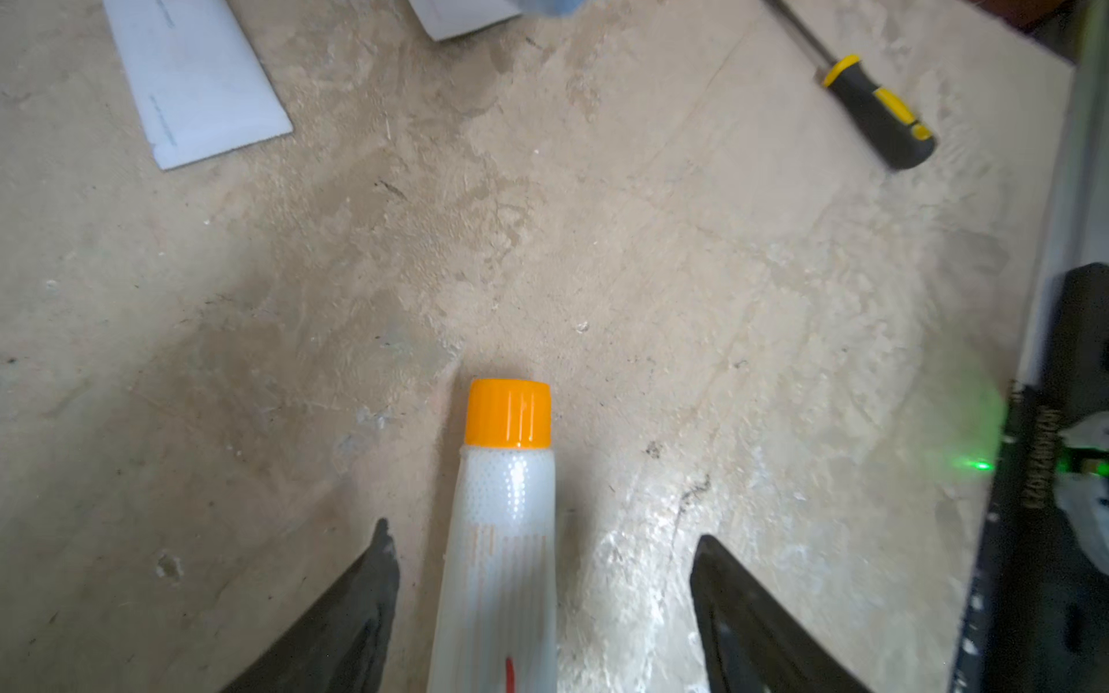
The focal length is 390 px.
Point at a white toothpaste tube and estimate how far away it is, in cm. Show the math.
Position in the image: (501, 540)
Edges: (449, 535), (555, 535)
Size in pixels = 555 - 449 = 106 px
Real size: about 3.1 cm
Depth = focal length * real size / size in pixels = 390 * 3.1 / 106 = 11.4 cm
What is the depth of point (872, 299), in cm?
17.7
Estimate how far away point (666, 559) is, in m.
0.140
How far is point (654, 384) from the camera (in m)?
0.154
